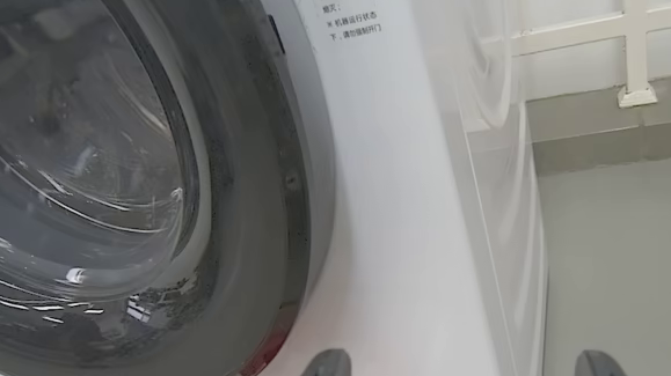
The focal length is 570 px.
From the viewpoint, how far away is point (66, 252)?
521 mm

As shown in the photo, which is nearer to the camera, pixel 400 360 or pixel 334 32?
pixel 334 32

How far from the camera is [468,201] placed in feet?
1.148

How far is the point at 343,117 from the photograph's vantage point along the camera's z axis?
1.111 feet

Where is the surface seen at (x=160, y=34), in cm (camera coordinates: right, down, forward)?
(-8.8, -7.8, 32.9)

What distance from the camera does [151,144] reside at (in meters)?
0.448

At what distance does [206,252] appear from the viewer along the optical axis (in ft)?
1.308

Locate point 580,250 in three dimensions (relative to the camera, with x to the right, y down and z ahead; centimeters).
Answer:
(35.0, 8.6, 77.2)

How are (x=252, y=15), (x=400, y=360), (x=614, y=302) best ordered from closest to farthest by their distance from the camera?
(x=252, y=15) → (x=400, y=360) → (x=614, y=302)

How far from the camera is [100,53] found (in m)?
0.428

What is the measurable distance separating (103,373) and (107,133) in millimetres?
190

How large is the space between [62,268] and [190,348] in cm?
14.9

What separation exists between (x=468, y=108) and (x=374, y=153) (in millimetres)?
74

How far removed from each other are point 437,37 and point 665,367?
44.9 cm

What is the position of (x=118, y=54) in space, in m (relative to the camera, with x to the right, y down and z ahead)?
(-0.139, -0.085, 0.420)

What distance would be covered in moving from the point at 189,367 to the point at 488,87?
31.5 centimetres

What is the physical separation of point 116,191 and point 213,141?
17.9cm

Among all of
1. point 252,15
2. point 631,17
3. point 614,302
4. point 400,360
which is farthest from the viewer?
point 631,17

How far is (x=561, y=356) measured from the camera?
0.602 meters

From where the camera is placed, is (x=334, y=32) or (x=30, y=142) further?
(x=30, y=142)

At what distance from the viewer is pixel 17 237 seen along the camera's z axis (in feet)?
1.746

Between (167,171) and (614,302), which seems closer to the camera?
(167,171)

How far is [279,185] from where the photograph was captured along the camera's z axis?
341 mm
